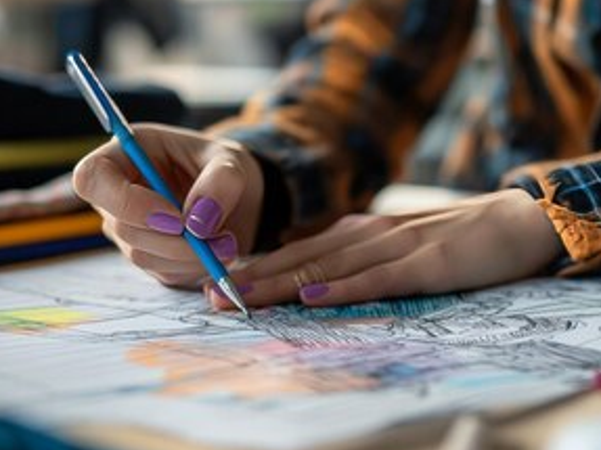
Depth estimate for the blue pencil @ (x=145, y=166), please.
88.8 centimeters
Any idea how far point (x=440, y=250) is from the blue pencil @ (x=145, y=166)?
14.9 centimeters
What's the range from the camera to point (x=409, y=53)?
122.7 centimeters
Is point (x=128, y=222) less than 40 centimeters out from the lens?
no
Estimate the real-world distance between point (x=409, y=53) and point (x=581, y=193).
31.7 centimeters
